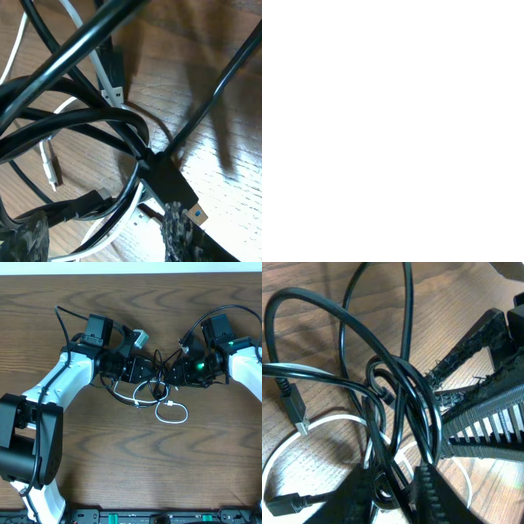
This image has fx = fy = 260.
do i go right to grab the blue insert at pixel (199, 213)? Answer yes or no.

yes

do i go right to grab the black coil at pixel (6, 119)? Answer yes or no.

no

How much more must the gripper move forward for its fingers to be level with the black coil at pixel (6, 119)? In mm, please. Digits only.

6

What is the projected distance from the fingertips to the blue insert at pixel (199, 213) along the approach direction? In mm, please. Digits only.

35

